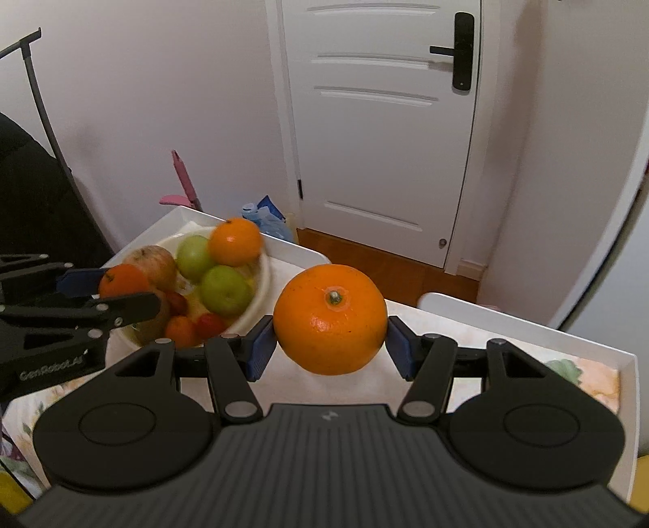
- the spot at pixel column 326, row 67 depth from viewpoint (inches): 39.8
- point-to-point distance the spot at pixel column 475, row 389–the spot at pixel column 231, row 180 (inches): 43.4
- distance the spot at pixel column 326, row 67 to the spot at pixel column 449, row 19 (inches): 19.9
- nearer to lens (the spot at pixel column 231, row 180 / the spot at pixel column 562, row 313): spot at pixel column 562, row 313
- the spot at pixel column 475, row 389 z distance from camera (inches): 9.0
